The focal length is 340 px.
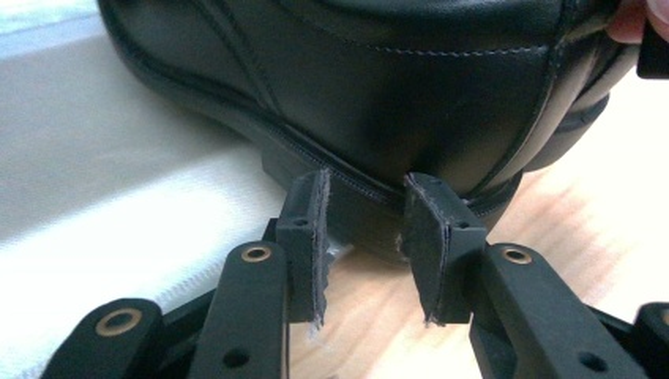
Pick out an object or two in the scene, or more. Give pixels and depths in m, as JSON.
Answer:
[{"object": "wooden bench", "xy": [567, 229], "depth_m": 0.175}]

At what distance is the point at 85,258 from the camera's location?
147 mm

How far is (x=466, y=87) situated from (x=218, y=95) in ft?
0.34

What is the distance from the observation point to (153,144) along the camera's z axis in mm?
185

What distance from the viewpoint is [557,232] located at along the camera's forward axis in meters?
0.17

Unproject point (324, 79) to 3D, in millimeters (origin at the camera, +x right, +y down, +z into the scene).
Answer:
(-3, -36, 111)

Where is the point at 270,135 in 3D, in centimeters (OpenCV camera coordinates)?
(-2.5, -2.1, 13.1)

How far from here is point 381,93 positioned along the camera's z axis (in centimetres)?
10.3

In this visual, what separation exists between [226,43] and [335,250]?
0.313 feet

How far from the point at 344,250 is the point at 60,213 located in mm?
133

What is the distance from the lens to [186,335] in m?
0.07

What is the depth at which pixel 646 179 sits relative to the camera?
0.656ft

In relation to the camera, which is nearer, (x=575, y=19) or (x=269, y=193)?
(x=575, y=19)

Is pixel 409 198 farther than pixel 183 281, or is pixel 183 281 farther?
pixel 183 281

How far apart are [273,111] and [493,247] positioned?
8.7 centimetres

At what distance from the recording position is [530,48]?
0.09 metres

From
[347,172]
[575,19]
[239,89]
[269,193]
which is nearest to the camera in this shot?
[575,19]

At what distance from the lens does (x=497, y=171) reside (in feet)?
0.37
